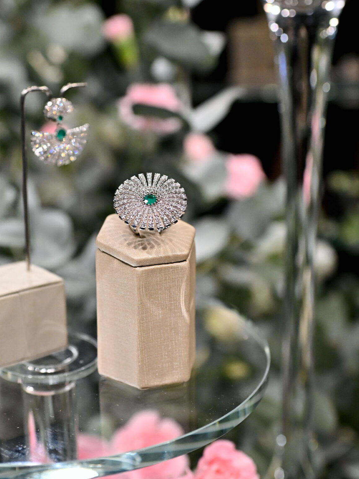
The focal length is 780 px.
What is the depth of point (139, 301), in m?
0.41
